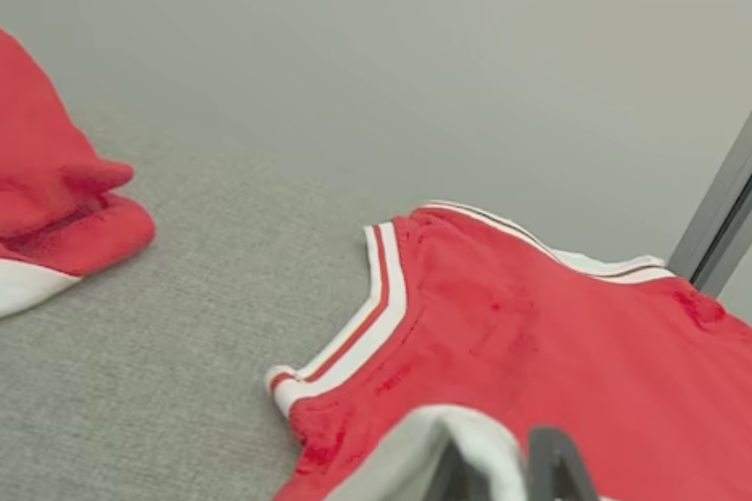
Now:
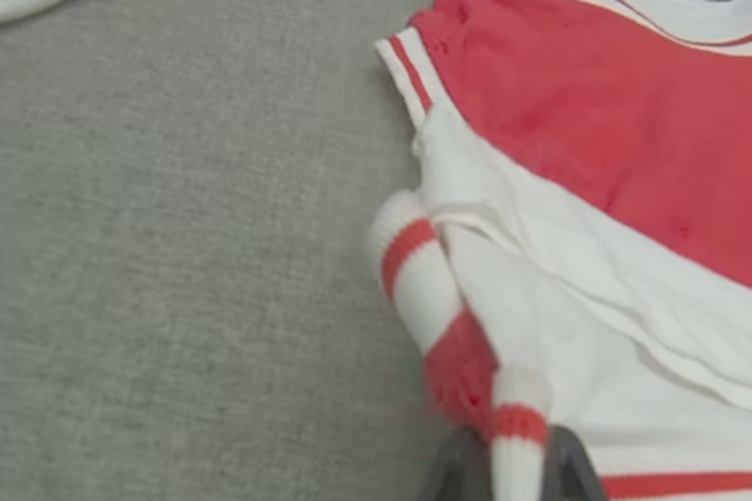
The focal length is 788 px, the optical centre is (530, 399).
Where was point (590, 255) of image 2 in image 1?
out of view
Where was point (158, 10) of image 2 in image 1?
[130, 310]
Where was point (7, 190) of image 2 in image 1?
out of view
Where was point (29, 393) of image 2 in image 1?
out of view
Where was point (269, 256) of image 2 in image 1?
out of view
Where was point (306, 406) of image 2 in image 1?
out of view
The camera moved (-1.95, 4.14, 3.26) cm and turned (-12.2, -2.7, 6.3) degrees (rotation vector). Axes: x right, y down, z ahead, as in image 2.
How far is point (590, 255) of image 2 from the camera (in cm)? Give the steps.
Same point in image 1: out of view, so can't triangulate
Depth ≈ 17.6 cm
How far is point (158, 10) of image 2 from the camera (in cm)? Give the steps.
Same point in image 1: (130, 310)
Lens distortion: small
Without the rotation = (130, 310) rotated by (12.2, 2.7, -6.3) degrees = (144, 182)
Shift in y = 182 − 10 = 172 px
Pixels from centre = 182 − 399 = -217 px
Depth = (focal length × move down − pixels from centre × move ahead) / shift = (788 × 4.14 − (-217) × 3.26) / 172 = (3262.32 − (-707.42)) / 172 = 3969.74 / 172 = 23.1 cm
